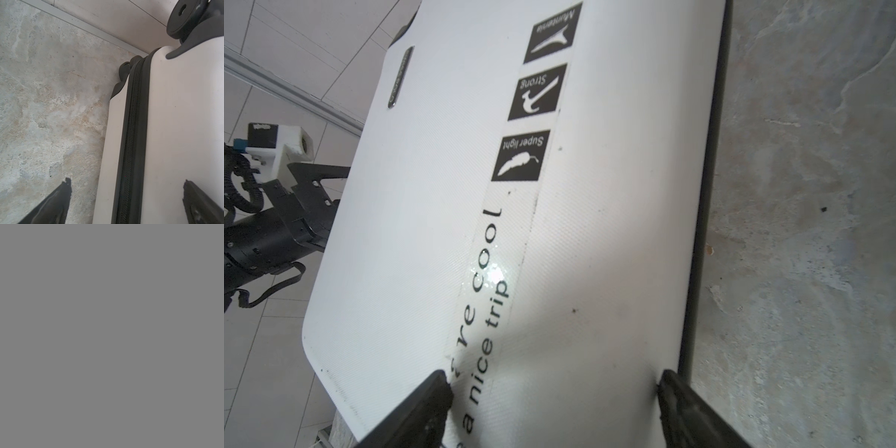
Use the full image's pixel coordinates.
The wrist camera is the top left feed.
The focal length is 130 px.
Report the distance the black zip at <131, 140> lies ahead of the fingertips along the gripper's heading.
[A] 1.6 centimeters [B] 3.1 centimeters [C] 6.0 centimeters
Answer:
C
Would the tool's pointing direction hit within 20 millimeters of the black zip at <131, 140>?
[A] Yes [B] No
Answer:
A
